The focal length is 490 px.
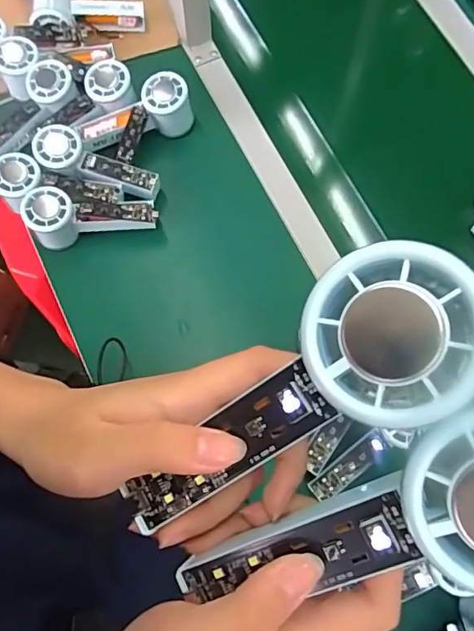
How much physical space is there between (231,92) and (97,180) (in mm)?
237

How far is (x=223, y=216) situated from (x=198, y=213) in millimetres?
34

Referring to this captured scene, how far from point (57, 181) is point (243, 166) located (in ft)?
0.770

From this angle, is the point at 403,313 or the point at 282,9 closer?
the point at 403,313

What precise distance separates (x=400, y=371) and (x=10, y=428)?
0.167 metres

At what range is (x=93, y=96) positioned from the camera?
0.623 metres

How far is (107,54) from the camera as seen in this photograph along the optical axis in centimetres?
66.5

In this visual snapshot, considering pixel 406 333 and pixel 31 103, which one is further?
pixel 31 103

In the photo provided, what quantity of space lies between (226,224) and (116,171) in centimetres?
15.1

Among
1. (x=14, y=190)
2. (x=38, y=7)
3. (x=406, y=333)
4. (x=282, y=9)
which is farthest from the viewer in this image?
(x=282, y=9)

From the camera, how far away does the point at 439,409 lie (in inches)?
5.87

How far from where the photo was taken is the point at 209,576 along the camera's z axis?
0.630ft

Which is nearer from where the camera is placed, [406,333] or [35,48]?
[406,333]

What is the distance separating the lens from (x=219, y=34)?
796mm

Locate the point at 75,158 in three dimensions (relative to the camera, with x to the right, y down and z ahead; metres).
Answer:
(-0.195, -0.189, 0.604)

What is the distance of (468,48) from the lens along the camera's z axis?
28.87 inches

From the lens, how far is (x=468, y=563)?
149mm

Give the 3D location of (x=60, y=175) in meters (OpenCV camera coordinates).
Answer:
(-0.213, -0.168, 0.602)

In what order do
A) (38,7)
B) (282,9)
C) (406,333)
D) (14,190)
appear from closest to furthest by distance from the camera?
(406,333) < (14,190) < (38,7) < (282,9)

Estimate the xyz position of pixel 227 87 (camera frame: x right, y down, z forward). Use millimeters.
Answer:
(-13, -316, 701)

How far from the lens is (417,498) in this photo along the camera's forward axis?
0.155 meters

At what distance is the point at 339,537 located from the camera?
176mm

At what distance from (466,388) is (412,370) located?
0.052 feet
